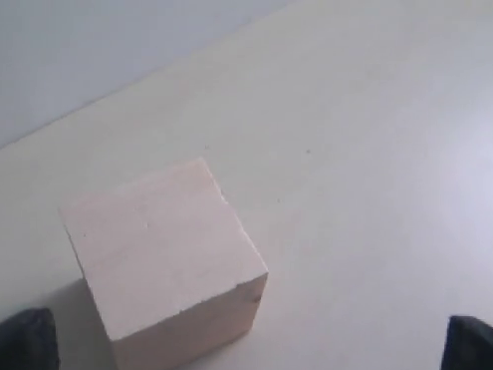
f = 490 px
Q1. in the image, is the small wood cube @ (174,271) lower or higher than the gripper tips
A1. Higher

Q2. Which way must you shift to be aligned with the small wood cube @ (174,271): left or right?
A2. left

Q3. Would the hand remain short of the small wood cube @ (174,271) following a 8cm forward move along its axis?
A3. Yes

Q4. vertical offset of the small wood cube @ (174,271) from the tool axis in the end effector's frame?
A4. 3.2cm down

